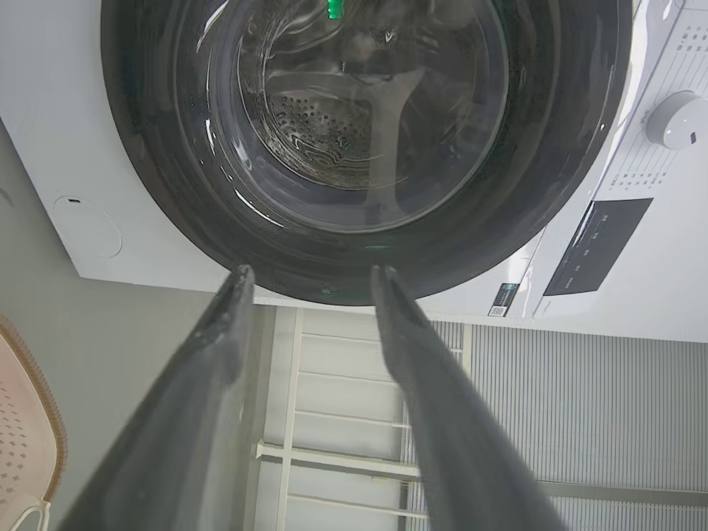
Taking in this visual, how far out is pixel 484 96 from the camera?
1.216 ft

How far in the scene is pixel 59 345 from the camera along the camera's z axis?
581 mm

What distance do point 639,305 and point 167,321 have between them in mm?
984

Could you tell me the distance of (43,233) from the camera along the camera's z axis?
53.1cm

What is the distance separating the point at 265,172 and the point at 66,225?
1.155 feet

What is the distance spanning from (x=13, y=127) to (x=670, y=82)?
30.80 inches

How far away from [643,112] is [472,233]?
21.1cm

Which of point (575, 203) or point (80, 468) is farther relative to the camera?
point (80, 468)

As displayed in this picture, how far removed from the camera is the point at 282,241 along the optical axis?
458 millimetres

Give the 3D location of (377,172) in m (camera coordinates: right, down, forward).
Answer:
(0.030, -0.118, 0.456)

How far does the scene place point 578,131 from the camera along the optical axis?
35.4 centimetres

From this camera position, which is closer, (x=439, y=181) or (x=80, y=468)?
(x=439, y=181)

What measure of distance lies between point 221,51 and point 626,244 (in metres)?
0.553

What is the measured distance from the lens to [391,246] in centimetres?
45.9

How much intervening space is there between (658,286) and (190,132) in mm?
685

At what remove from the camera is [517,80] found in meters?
0.347

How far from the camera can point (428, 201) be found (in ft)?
1.456

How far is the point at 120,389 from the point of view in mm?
754

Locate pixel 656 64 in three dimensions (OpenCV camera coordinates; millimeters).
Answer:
(295, -196, 355)

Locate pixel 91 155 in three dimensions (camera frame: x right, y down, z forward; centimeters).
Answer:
(-34.8, -14.7, 43.9)
